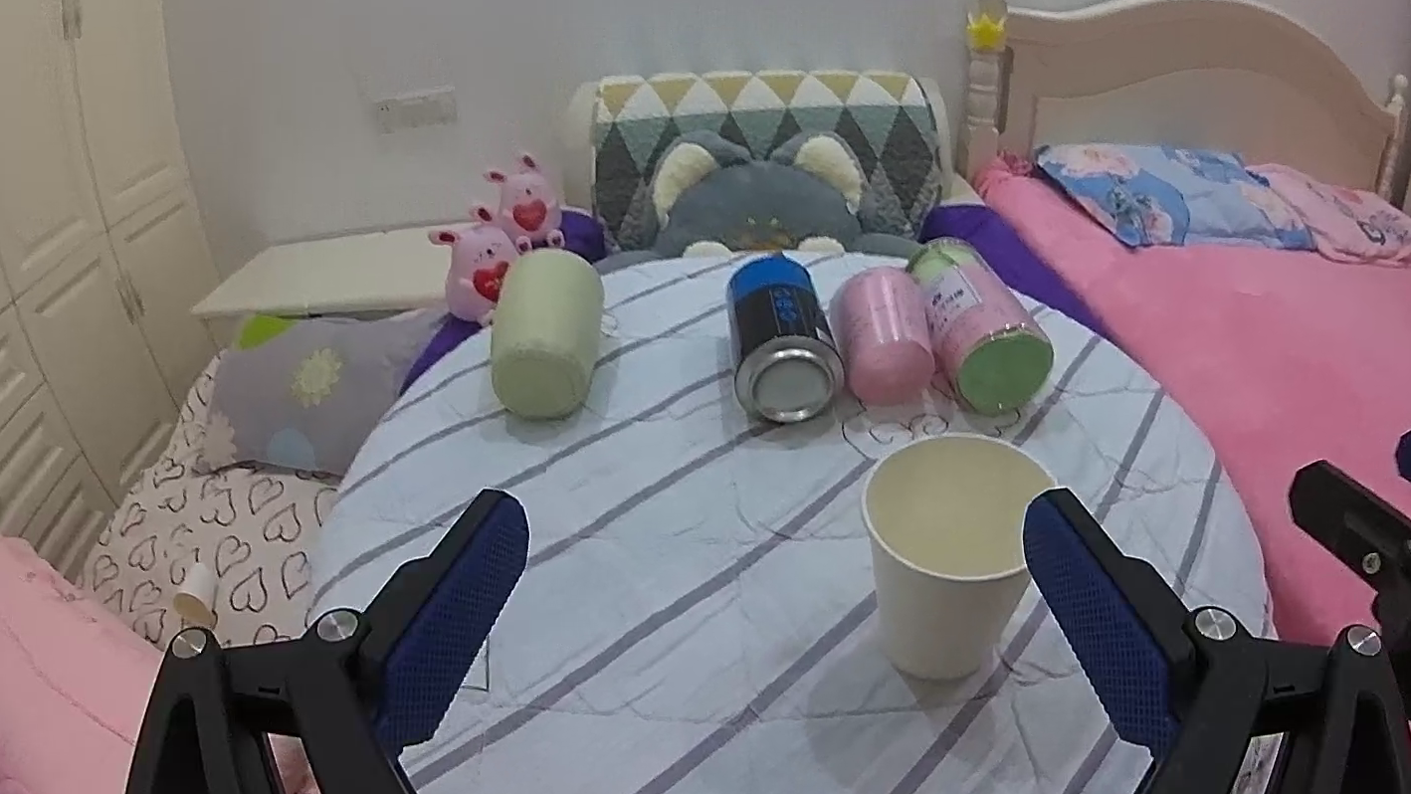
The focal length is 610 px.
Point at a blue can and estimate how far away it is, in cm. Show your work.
Location: (782, 334)
Edges: (732, 357), (828, 325)
Apparent span = sqrt((828 - 732)^2 + (357 - 325)^2) = 101 px
Physical span ≈ 5.9 cm
Distance = focal length * physical span / apparent span = 610 * 5.9 / 101 = 35.6 cm
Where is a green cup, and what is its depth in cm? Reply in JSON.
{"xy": [545, 344], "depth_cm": 34.6}
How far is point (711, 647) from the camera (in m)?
0.23
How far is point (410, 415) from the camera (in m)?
0.36
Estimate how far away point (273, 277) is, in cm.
117.1
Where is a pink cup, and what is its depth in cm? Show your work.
Location: (882, 334)
Edges: (867, 270), (901, 405)
Apparent span = sqrt((901 - 867)^2 + (405 - 270)^2) = 139 px
Physical span ≈ 9.0 cm
Distance = focal length * physical span / apparent span = 610 * 9.0 / 139 = 39.5 cm
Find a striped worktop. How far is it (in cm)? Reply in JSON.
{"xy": [626, 660], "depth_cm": 22.4}
